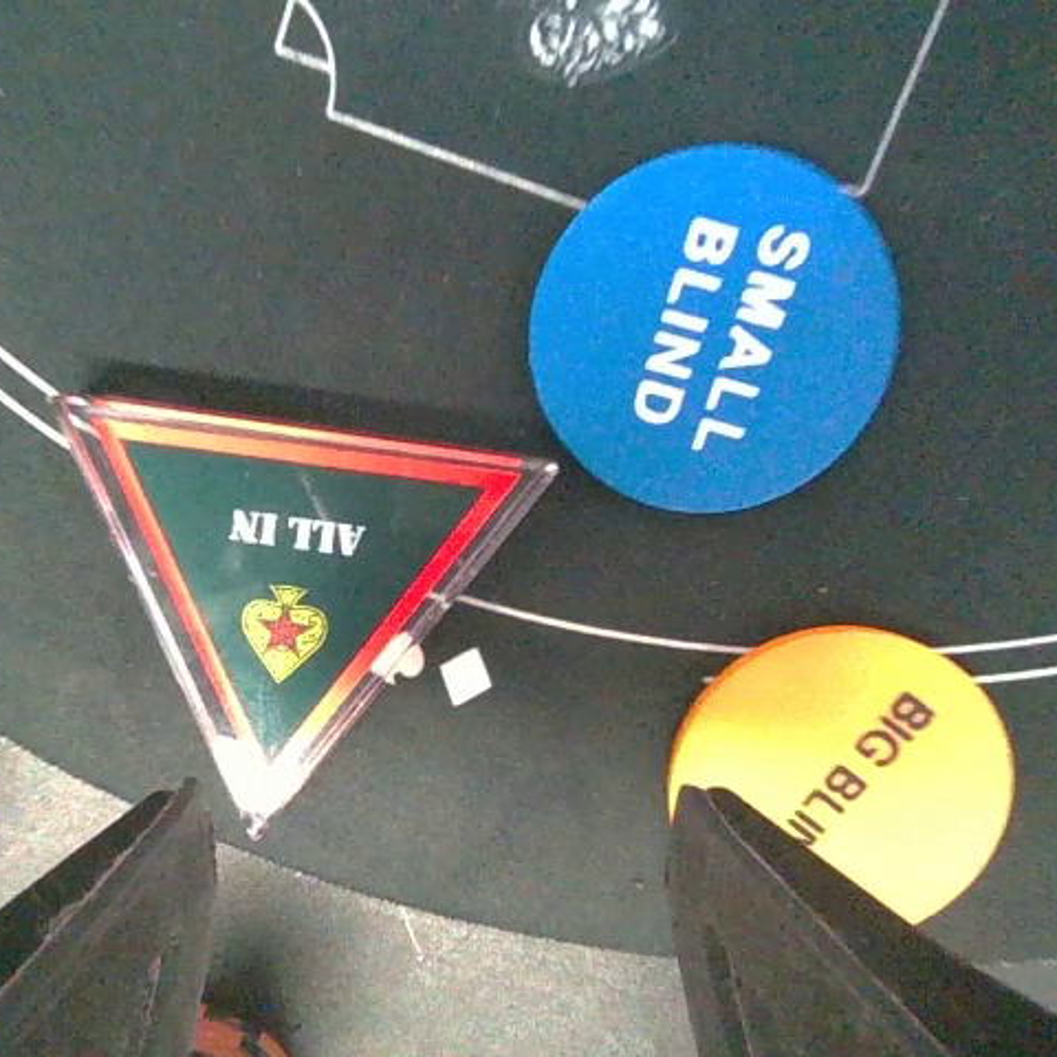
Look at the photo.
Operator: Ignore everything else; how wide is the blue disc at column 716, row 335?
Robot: 4.9cm
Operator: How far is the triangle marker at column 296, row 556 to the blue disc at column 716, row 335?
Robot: 6.7cm
